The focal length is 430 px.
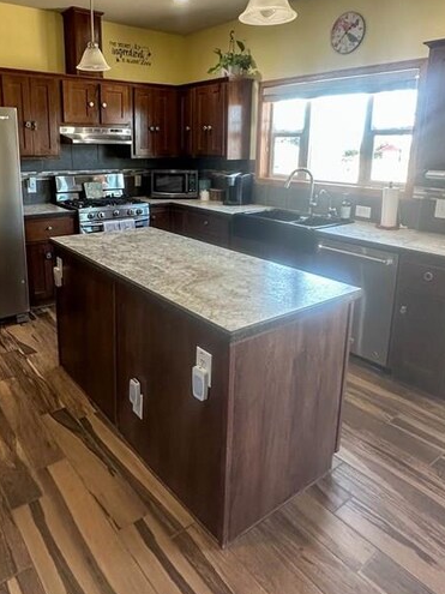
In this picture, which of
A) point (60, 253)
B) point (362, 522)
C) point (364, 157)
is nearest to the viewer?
point (362, 522)

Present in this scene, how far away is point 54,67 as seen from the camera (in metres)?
3.94

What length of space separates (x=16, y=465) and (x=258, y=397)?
1.29 m

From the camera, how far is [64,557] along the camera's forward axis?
1.70 metres

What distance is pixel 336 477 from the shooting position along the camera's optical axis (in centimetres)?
218

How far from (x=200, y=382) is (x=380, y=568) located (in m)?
0.95

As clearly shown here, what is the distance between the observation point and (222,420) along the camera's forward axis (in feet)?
5.26

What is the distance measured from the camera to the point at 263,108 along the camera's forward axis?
13.7 feet

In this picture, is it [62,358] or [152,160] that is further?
[152,160]

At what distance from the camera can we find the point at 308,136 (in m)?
3.95

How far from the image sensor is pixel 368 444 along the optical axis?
2408mm

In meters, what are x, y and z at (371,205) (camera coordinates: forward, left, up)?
(3.54, -1.20, 0.78)

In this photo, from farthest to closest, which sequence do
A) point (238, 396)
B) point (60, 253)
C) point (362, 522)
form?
point (60, 253) → point (362, 522) → point (238, 396)

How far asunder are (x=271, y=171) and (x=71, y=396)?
9.71 ft

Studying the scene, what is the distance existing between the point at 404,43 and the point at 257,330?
9.02 ft

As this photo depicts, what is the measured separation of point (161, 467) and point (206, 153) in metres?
3.42

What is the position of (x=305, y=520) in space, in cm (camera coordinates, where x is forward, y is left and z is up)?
(194, -33, -89)

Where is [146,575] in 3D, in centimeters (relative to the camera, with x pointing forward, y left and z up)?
(167, 28, -98)

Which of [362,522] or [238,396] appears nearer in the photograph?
[238,396]

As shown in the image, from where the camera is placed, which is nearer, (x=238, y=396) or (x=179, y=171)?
(x=238, y=396)

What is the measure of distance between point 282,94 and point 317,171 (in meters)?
0.83

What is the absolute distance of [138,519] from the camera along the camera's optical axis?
188 centimetres

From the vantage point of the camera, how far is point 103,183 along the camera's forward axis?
443 cm
